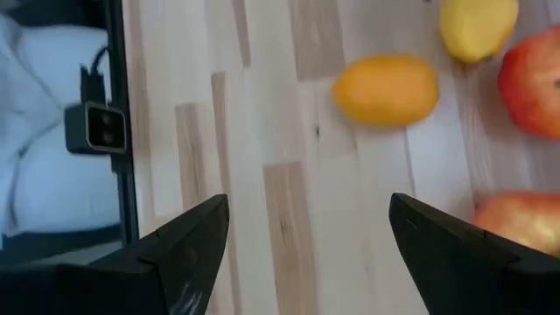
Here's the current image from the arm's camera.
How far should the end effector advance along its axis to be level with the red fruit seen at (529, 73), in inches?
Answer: Roughly 4.0 inches.
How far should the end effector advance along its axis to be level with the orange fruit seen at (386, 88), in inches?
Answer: Roughly 4.4 inches.
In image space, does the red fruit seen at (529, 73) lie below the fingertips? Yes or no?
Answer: No.
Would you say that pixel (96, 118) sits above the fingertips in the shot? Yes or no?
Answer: Yes.
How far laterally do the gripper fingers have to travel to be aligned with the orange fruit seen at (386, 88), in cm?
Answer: That's 6.4 centimetres right.
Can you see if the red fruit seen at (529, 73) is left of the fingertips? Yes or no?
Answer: no
